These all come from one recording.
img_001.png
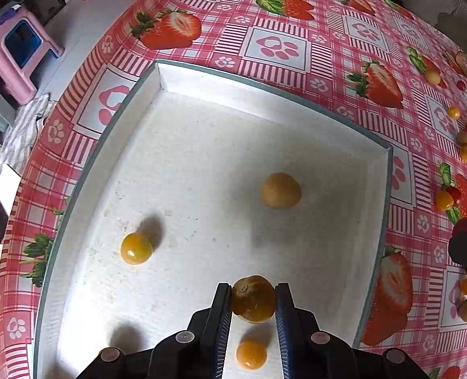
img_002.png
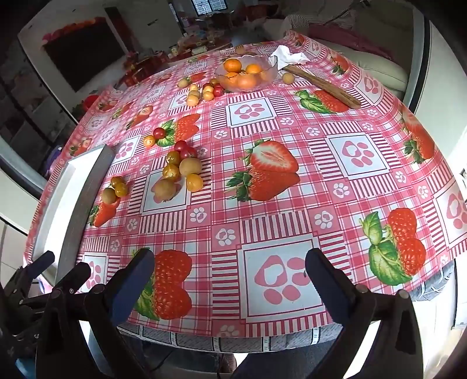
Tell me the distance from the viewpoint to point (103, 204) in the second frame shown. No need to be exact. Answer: Somewhere near 25 centimetres.
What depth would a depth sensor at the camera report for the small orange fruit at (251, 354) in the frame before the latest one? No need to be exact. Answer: Depth: 13 centimetres.
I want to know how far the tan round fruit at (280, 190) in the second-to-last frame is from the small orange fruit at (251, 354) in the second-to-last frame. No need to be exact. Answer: My estimate is 11 centimetres.
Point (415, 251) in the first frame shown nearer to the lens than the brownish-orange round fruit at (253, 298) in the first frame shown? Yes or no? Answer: no
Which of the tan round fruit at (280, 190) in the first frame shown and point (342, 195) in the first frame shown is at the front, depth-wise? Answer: The tan round fruit at (280, 190) in the first frame shown, it seems.
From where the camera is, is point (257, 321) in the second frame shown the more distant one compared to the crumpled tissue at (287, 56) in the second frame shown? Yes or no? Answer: no
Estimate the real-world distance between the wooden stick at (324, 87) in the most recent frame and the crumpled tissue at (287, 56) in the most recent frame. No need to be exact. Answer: My estimate is 14 centimetres.
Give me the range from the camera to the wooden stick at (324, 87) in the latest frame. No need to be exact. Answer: About 24 centimetres.
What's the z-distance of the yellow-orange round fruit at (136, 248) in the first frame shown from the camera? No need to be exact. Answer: Depth: 14 centimetres.
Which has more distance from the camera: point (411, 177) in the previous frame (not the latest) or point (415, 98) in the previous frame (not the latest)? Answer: Point (415, 98) in the previous frame (not the latest), I'd say.
